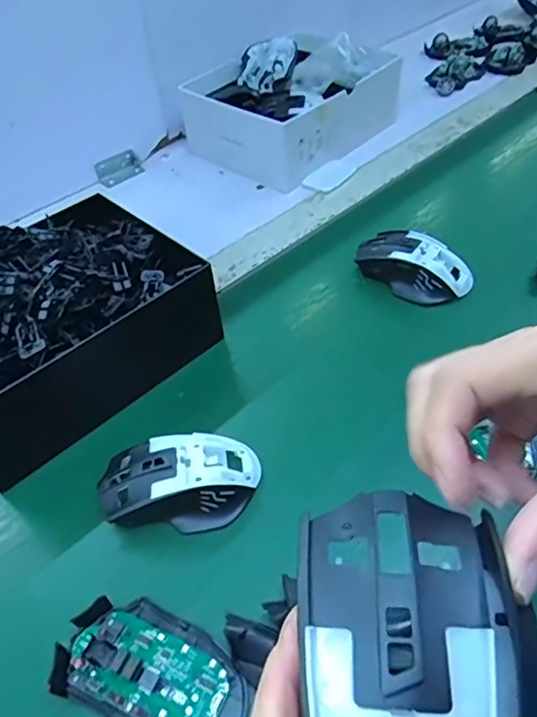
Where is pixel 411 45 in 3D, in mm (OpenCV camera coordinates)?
(250, -546, 966)

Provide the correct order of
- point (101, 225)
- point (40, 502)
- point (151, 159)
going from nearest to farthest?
point (40, 502)
point (101, 225)
point (151, 159)

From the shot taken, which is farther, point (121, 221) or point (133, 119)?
point (133, 119)

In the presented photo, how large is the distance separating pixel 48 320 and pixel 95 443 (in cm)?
13.4

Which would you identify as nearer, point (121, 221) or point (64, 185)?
point (121, 221)

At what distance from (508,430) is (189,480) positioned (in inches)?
8.84

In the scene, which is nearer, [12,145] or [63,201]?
[12,145]

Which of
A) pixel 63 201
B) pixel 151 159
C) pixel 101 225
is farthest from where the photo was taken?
pixel 151 159

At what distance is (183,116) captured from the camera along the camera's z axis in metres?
0.749

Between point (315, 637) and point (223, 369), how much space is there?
14.67 inches

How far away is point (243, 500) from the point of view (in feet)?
1.315

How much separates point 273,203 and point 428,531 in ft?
1.825

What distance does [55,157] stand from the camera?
685 mm

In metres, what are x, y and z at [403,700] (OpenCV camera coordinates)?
(0.035, 0.089, 0.144)

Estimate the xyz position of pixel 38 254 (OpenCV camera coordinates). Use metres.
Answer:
(-0.194, -0.087, 0.466)

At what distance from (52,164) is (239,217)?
0.800 ft

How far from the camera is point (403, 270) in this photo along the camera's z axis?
1.725 ft

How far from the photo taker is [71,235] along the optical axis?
1.572 ft

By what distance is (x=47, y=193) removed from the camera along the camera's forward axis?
0.693 metres

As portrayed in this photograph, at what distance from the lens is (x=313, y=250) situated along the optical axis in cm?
104.9

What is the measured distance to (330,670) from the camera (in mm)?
153

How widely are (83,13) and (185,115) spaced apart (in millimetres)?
163

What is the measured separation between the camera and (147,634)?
340 millimetres
